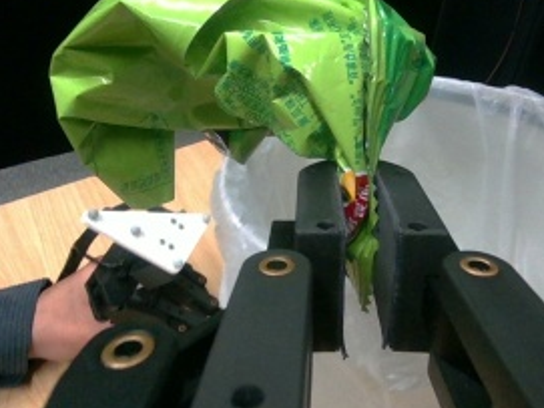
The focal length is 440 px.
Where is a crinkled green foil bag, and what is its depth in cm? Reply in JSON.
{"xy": [241, 41], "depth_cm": 9.1}
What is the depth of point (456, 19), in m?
1.690
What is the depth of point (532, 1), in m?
1.443
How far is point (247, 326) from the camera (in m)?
0.058
